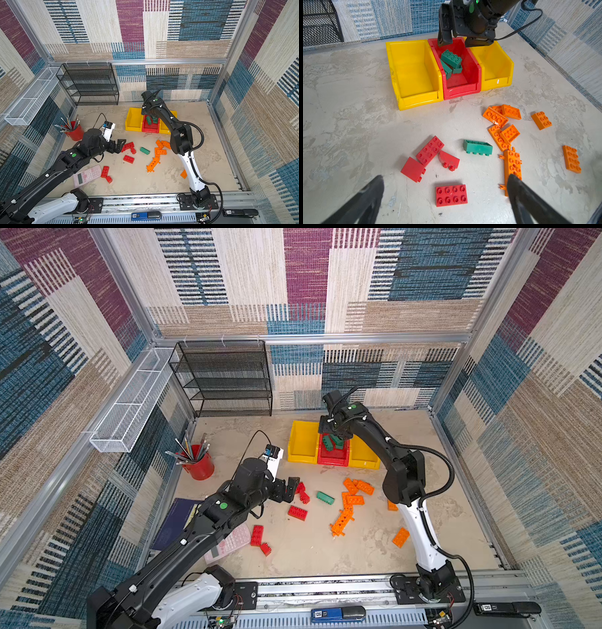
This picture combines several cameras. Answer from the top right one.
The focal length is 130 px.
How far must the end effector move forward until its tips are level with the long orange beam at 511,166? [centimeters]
14.5cm

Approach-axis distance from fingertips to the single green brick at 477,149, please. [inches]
6.5in

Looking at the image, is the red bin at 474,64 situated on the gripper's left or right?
right

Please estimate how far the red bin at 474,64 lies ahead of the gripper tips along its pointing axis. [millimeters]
322mm

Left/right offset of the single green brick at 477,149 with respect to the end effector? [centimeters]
right by 8.2cm

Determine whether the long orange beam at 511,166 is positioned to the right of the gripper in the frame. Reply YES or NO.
YES

